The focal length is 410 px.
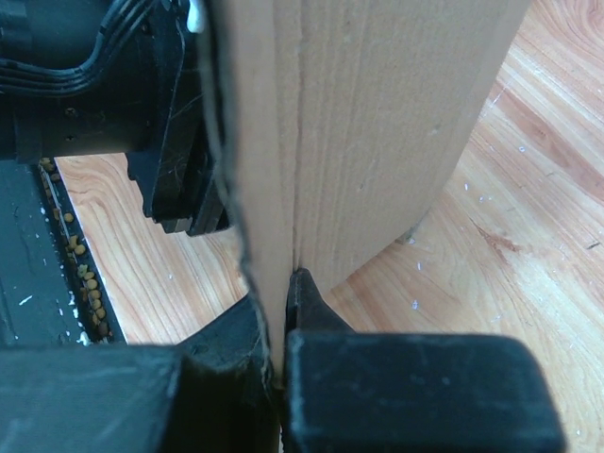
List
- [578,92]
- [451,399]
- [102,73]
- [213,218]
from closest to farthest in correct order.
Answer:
[451,399]
[102,73]
[213,218]
[578,92]

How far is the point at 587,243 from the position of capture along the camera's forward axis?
0.208 metres

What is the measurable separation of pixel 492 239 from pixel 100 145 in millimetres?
191

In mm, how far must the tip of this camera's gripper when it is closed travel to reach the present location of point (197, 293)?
102

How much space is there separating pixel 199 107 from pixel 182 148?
1.7cm

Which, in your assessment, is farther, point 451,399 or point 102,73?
point 102,73

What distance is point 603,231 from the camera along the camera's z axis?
0.209 metres

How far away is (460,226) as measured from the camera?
0.222 metres

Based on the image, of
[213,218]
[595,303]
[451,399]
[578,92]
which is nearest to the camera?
[451,399]

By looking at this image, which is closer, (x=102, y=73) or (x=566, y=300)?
(x=102, y=73)

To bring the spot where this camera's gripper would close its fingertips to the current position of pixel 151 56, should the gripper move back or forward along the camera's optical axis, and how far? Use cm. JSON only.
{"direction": "back", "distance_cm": 2.8}

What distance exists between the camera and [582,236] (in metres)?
0.210

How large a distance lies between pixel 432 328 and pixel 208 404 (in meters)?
0.180

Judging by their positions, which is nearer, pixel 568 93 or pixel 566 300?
pixel 566 300

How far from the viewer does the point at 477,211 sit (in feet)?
0.732

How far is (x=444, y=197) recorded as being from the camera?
229mm

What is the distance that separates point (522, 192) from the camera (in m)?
0.223

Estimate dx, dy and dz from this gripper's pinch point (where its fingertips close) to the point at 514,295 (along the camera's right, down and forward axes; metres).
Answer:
(0.113, 0.018, 0.056)

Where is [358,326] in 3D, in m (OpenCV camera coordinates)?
(0.030, 0.052, 0.212)

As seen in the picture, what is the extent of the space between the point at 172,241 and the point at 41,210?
0.329 ft

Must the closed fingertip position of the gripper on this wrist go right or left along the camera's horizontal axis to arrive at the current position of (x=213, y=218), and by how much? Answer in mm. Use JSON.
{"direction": "left", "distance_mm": 30}

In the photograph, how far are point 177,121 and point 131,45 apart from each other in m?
0.025

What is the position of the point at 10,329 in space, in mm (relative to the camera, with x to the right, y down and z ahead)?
(-175, 62, 243)

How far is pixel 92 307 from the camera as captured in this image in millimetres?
243

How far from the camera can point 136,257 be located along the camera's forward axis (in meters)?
0.247

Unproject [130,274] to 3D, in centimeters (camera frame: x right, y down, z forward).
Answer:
(-10.3, 2.9, 24.3)

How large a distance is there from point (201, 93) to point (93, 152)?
0.043 m
